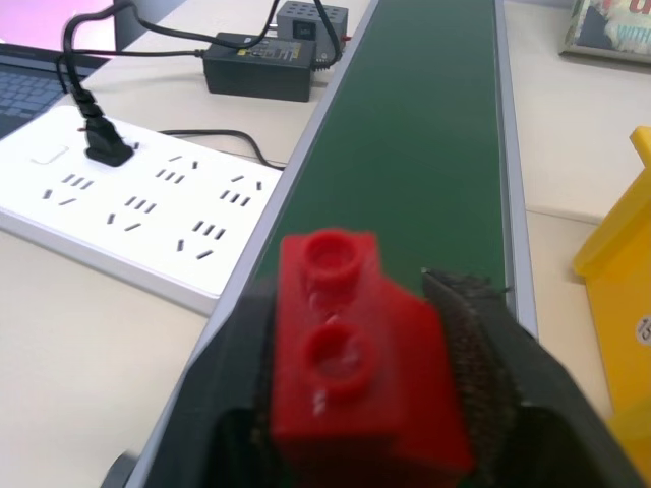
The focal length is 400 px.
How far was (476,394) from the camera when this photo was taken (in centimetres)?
6.8

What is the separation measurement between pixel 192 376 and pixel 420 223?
0.108 meters

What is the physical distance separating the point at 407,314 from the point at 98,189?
0.683 feet

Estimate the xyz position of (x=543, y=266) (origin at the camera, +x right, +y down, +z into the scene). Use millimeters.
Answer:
(124, 12, 226)

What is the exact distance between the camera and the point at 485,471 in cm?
6.6

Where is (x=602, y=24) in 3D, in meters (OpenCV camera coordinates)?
(0.274, -0.219, 0.393)

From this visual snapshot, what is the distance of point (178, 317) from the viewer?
0.200 metres

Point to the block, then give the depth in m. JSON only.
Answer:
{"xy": [351, 351], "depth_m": 0.065}

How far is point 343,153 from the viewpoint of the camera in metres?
0.178

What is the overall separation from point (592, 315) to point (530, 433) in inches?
7.03

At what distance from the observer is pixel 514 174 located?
0.172m

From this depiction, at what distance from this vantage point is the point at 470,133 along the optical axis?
19.3 centimetres

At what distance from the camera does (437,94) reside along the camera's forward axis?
8.52 inches

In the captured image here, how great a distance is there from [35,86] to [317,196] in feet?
2.293

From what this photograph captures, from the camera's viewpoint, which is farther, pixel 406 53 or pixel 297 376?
pixel 406 53

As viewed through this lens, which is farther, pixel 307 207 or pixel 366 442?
pixel 307 207

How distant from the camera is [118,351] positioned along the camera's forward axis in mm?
186
